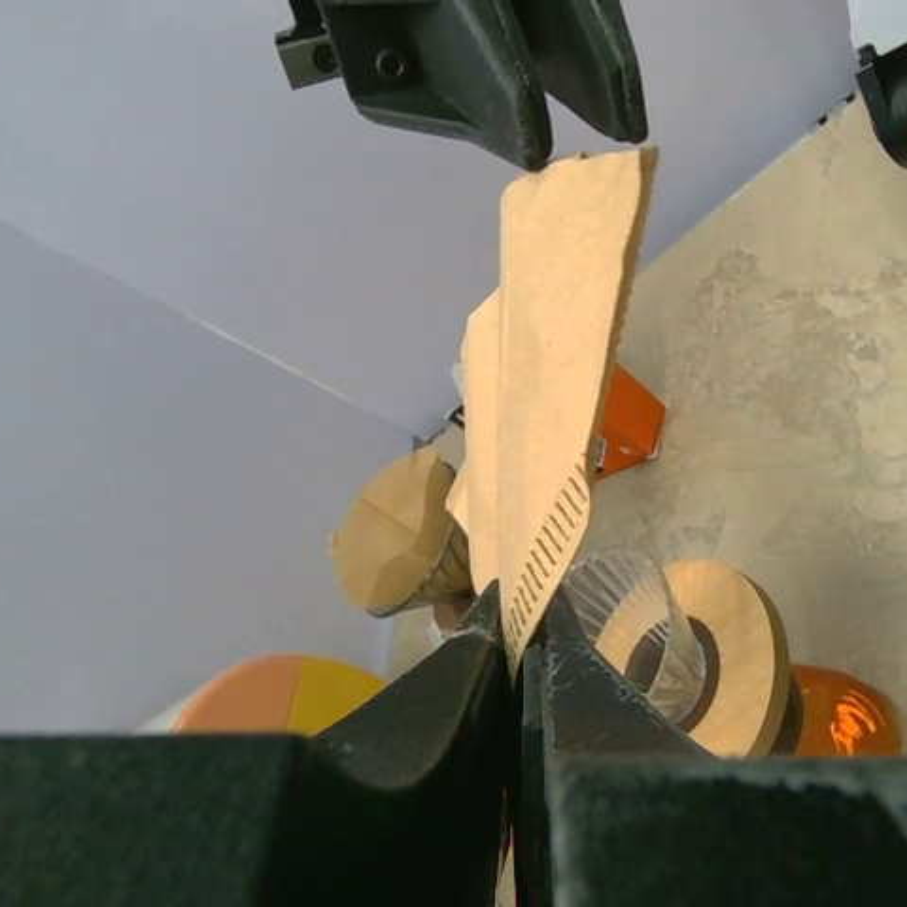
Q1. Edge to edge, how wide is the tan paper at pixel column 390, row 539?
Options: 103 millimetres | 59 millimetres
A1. 103 millimetres

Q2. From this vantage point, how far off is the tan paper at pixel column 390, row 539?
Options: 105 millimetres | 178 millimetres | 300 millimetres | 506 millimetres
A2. 506 millimetres

